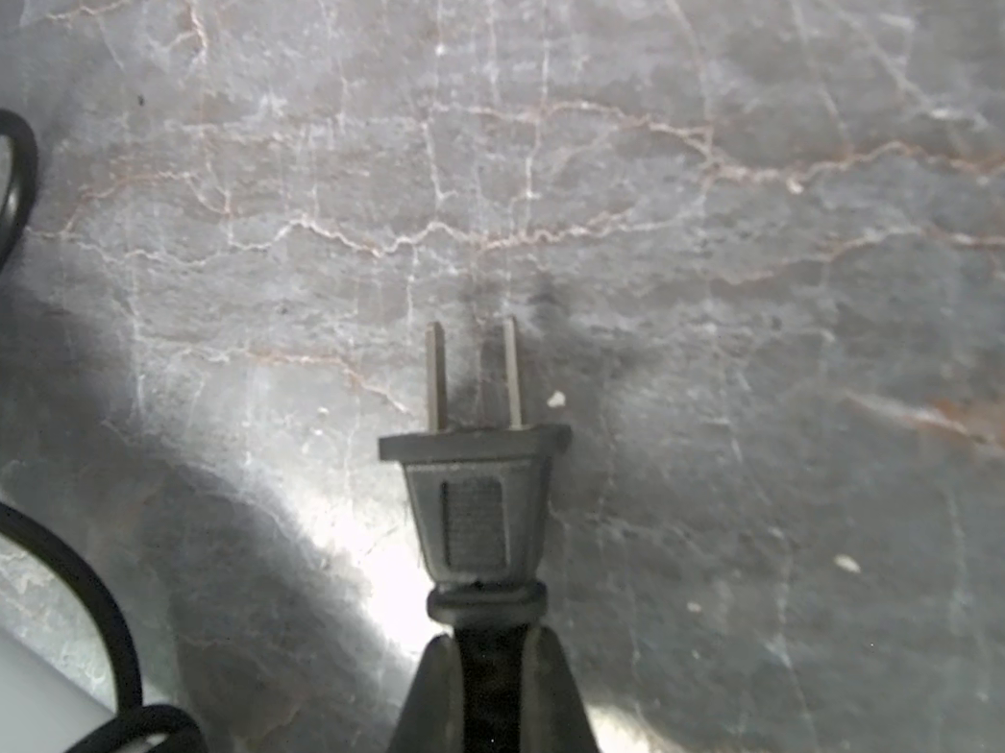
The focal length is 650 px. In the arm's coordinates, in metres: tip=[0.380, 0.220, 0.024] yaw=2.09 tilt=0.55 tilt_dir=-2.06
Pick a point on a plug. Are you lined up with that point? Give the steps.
Plug: at (477, 500)
Going straight down, the gripper lands at: (494, 662)
Error right in the image ≈ -0.001 m
Error up in the image ≈ 0.024 m
Image right, in the arm's axes = (cos(yaw), sin(yaw)) = (cos(2.09), sin(2.09)) = (-0.496, 0.868)
Image up, in the arm's axes = (-sin(yaw), cos(yaw)) = (-0.868, -0.496)
Move = error right * image right + error up * image up = -0.001 * (-0.496, 0.868) + 0.024 * (-0.868, -0.496) = (-0.020, -0.013) m
New position = tip + move = (0.380, 0.220) + (-0.020, -0.013) = (0.360, 0.207) m
Length of the move = sqrt((-0.020)^2 + (-0.013)^2) = 0.024 m
Lined up (within 0.02 m)? 0.024 >= 0.02, so no
